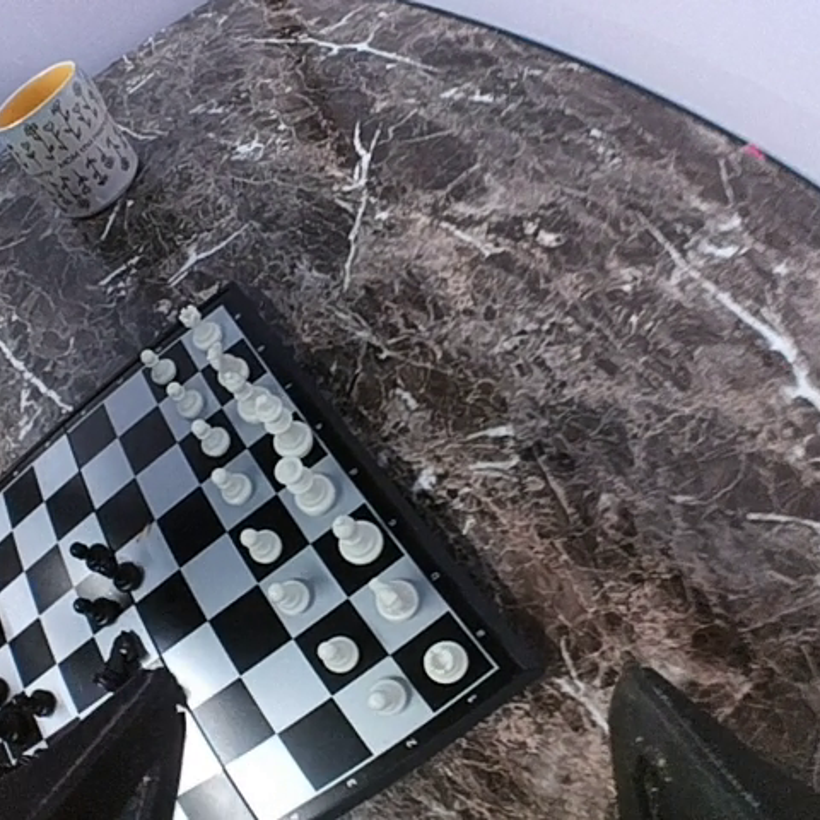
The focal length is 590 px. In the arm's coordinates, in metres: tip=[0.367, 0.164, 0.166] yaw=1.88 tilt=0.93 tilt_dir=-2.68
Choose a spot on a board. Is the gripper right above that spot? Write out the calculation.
Board: at (286, 742)
Spot straight below the gripper: (469, 692)
Error right in the picture ≈ -0.080 m
Error up in the picture ≈ -0.024 m
Picture right, in the arm's axes = (cos(yaw), sin(yaw)) = (cos(1.88), sin(1.88)) = (-0.304, 0.953)
Picture up, in the arm's axes = (-sin(yaw), cos(yaw)) = (-0.953, -0.304)
Move = error right * picture right + error up * picture up = -0.080 * (-0.304, 0.953) + (-0.024) * (-0.953, -0.304) = (0.047, -0.069) m
New position = tip + move = (0.367, 0.164) + (0.047, -0.069) = (0.414, 0.095) m
Distance to move = sqrt(0.047^2 + (-0.069)^2) = 0.083 m
Lined up (within 0.02 m)? 0.083 >= 0.02, so no
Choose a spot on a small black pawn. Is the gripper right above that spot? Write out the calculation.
Small black pawn: at (99, 610)
Spot straight below the gripper: (469, 692)
Error right in the picture ≈ -0.181 m
Error up in the picture ≈ 0.032 m
Picture right, in the arm's axes = (cos(yaw), sin(yaw)) = (cos(1.88), sin(1.88)) = (-0.304, 0.953)
Picture up, in the arm's axes = (-sin(yaw), cos(yaw)) = (-0.953, -0.304)
Move = error right * picture right + error up * picture up = -0.181 * (-0.304, 0.953) + 0.032 * (-0.953, -0.304) = (0.025, -0.182) m
New position = tip + move = (0.367, 0.164) + (0.025, -0.182) = (0.392, -0.018) m
Distance to move = sqrt(0.025^2 + (-0.182)^2) = 0.184 m
Lined up (within 0.02 m)? 0.184 >= 0.02, so no
